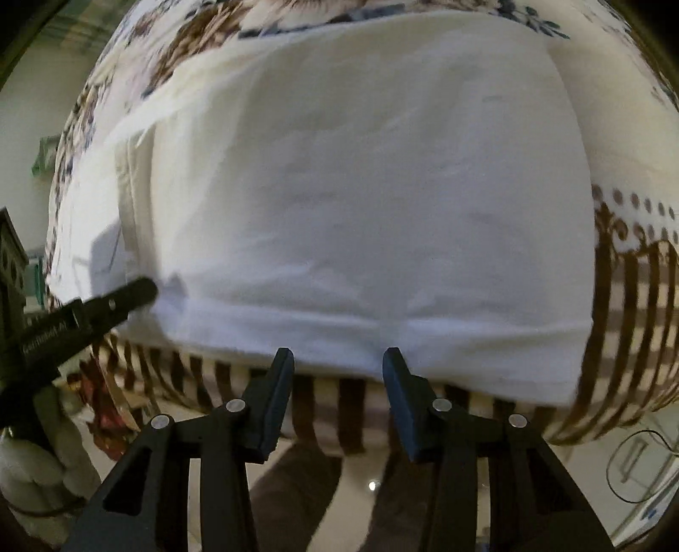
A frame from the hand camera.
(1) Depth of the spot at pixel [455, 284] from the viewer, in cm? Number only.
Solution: 12
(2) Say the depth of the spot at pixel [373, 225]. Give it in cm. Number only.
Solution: 13
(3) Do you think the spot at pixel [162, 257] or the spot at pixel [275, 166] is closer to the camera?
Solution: spot at pixel [275, 166]
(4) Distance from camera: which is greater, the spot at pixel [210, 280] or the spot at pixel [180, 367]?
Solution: spot at pixel [180, 367]
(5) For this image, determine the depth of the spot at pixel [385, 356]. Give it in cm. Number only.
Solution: 12
